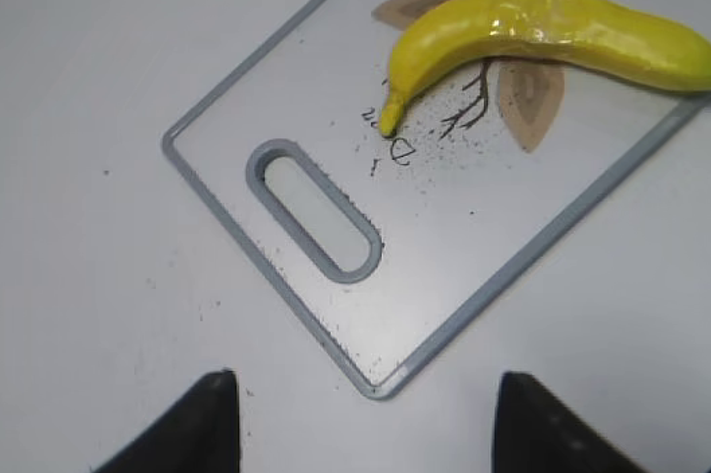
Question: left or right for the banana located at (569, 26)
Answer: Right.

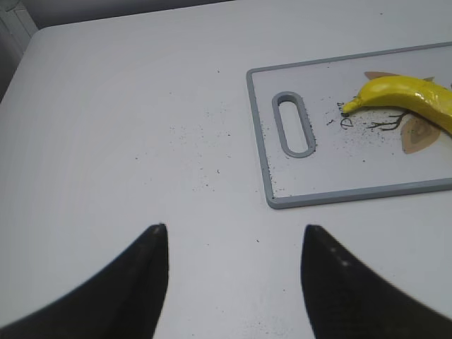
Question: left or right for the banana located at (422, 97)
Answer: Right.

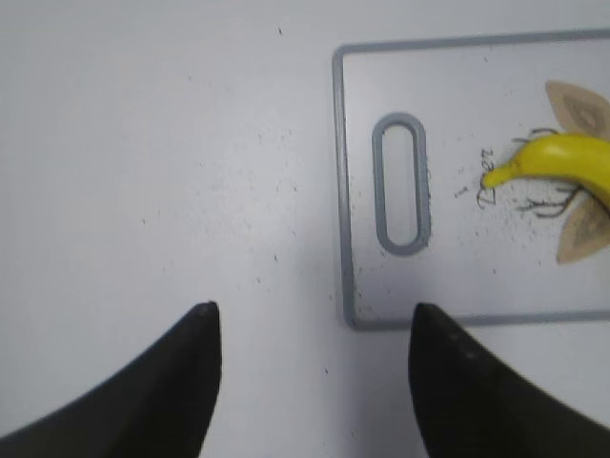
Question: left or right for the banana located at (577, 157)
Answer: Right.

